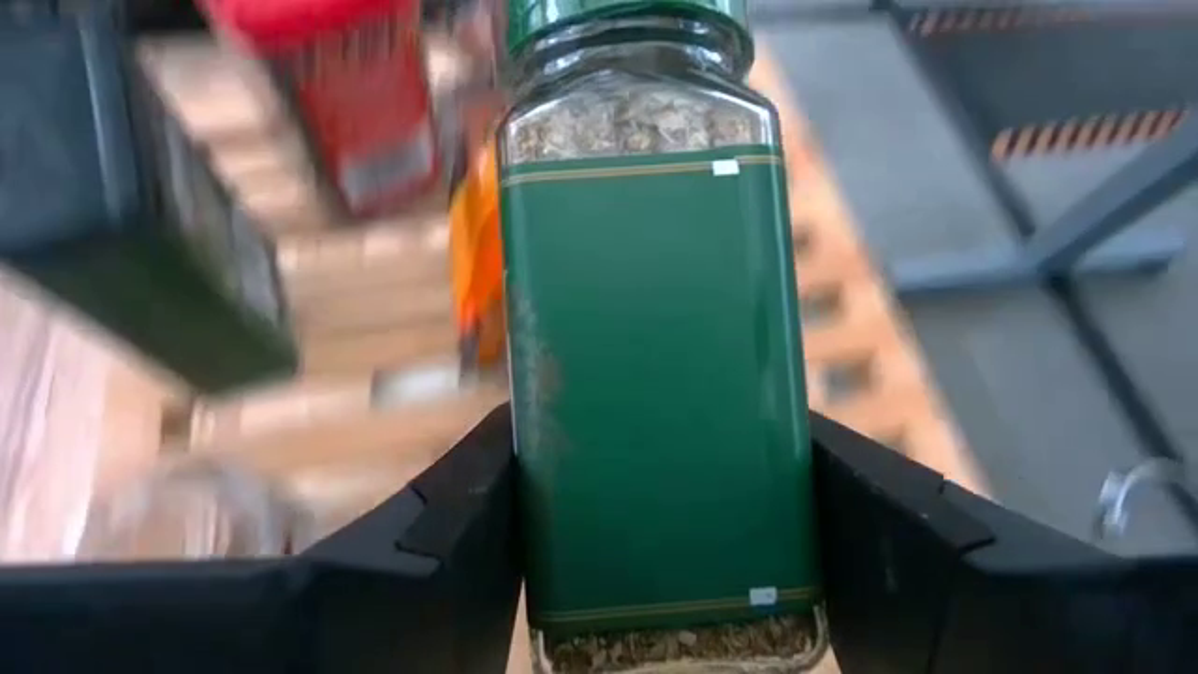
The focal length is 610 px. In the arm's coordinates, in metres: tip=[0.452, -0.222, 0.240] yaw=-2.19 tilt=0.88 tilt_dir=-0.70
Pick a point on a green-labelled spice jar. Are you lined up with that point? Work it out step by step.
Green-labelled spice jar: pixel (659, 356)
Spot straight below the gripper: (651, 439)
Gap right in the image ~ -0.004 m
Gap up in the image ~ 0.001 m
Image right, in the arm's axes = (cos(yaw), sin(yaw)) = (cos(-2.19), sin(-2.19)) = (-0.580, -0.814)
Image up, in the arm's axes = (-sin(yaw), cos(yaw)) = (0.814, -0.580)
Move = gap right * image right + gap up * image up = -0.004 * (-0.580, -0.814) + 0.001 * (0.814, -0.580) = (0.003, 0.003) m
Goal = tip + move = (0.452, -0.222) + (0.003, 0.003) = (0.455, -0.219) m
Distance to move = sqrt(0.003**2 + 0.003**2) = 0.004 m
Lined up (within 0.02 m)? 0.004 < 0.02, so yes
